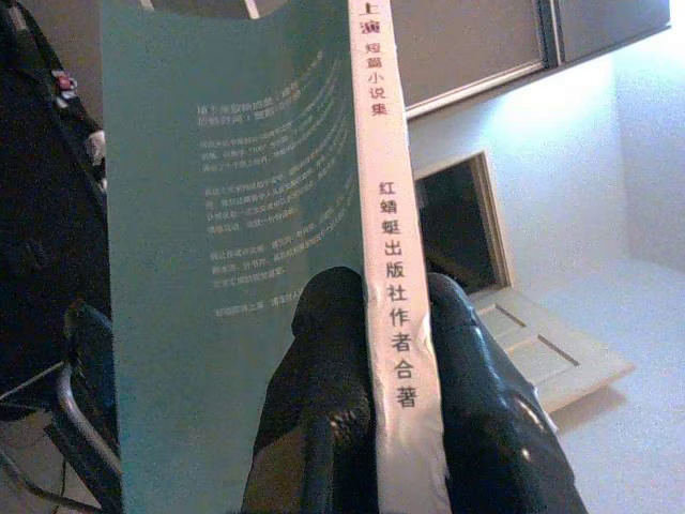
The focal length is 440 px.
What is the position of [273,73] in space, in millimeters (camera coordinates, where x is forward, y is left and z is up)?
(150, 25, 64)

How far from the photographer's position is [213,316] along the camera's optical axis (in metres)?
0.134

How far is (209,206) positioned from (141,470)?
0.081 metres

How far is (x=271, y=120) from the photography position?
14.8cm

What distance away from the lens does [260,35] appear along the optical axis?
0.154 m

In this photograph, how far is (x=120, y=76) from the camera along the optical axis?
15.2cm

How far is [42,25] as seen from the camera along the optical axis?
86.0cm

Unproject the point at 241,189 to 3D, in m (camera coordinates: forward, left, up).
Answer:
(0.143, 0.034, 0.022)

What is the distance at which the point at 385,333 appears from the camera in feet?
0.204

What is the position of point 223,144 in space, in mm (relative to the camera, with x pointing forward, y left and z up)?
(148, 42, 39)

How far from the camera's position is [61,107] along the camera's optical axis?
0.777 meters

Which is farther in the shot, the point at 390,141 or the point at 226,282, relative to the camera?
the point at 226,282

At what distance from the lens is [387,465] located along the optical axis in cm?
5.6

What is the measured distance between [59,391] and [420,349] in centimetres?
83.6

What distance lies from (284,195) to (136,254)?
0.051 meters

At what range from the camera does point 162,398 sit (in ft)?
0.420

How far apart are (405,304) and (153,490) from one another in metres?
0.103

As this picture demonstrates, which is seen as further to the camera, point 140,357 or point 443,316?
point 140,357

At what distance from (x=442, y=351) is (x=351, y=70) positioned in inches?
1.96

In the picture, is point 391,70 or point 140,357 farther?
point 140,357

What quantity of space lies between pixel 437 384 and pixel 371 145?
3.8cm
